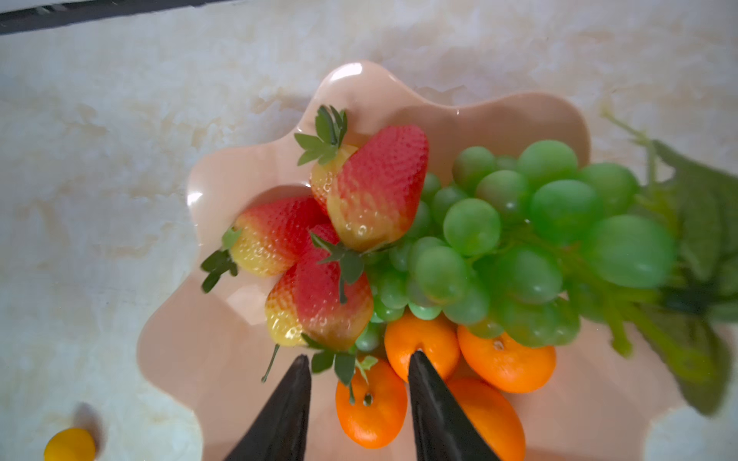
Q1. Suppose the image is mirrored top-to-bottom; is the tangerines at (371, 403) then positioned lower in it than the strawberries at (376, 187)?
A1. no

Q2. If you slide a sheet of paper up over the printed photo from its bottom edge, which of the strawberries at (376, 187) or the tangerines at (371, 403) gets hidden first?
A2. the tangerines

